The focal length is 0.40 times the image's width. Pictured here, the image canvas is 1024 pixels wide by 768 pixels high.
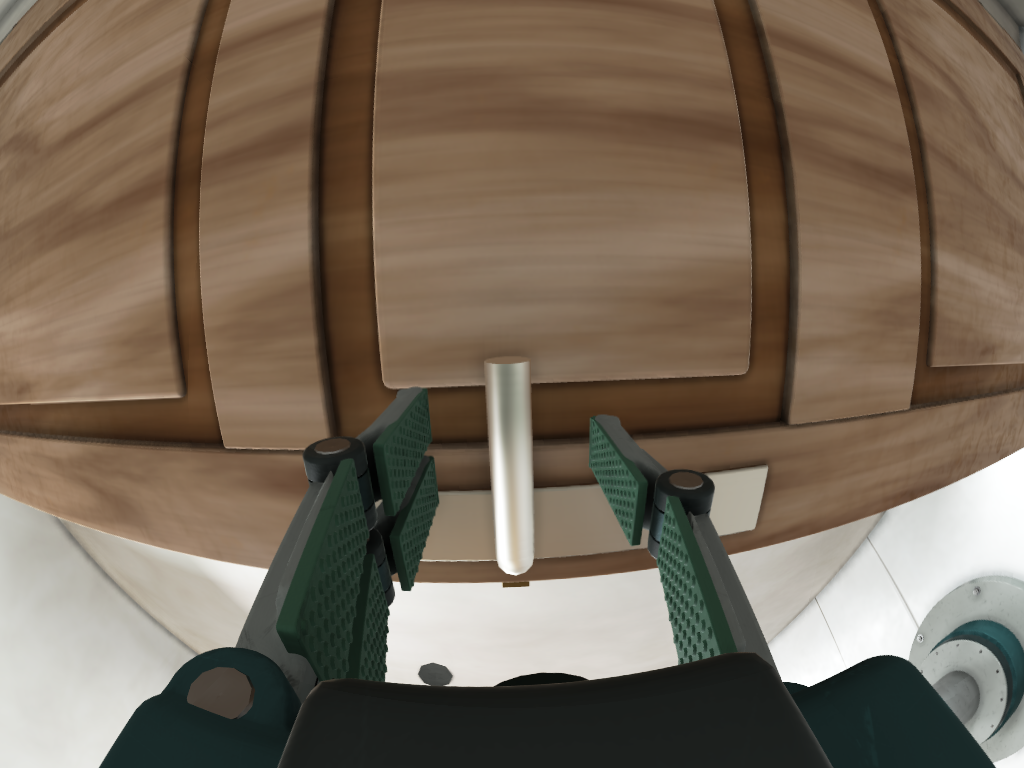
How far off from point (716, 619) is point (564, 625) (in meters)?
1.157

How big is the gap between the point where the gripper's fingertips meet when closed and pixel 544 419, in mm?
106

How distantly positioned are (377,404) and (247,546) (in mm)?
183

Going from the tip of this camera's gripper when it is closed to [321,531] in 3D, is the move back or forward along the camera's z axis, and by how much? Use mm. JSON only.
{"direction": "back", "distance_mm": 98}

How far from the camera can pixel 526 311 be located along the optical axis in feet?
0.826

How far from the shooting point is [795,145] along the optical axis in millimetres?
222

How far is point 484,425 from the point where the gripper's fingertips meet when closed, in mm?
105

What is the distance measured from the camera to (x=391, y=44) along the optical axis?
20.7cm

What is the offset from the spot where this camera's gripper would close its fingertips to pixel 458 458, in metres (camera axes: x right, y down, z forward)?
(-0.036, 0.014, 0.095)

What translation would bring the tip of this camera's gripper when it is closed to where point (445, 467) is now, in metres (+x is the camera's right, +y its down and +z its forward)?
(-0.045, 0.021, 0.096)

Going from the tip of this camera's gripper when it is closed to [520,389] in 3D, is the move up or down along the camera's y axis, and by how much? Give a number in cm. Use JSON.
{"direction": "up", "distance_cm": 3.2}

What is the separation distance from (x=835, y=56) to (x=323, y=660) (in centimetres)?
48.4

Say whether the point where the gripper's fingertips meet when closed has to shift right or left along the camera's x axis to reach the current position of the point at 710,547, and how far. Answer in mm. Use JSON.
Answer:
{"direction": "right", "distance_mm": 54}

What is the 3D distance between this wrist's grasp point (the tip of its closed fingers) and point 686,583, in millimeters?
97

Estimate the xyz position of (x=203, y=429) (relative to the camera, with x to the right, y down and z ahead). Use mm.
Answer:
(-254, 37, 272)

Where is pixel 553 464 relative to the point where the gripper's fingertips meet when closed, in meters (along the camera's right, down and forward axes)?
(0.027, 0.019, 0.097)

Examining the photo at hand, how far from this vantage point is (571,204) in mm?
237

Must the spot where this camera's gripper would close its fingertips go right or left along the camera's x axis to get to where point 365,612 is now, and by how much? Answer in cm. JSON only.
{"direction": "left", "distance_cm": 3.9}

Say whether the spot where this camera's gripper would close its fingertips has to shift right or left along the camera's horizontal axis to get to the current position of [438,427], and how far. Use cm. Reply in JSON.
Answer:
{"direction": "left", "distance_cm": 5.0}

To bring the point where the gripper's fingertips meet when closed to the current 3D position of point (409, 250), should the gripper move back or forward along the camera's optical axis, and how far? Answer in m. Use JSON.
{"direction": "forward", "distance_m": 0.069}
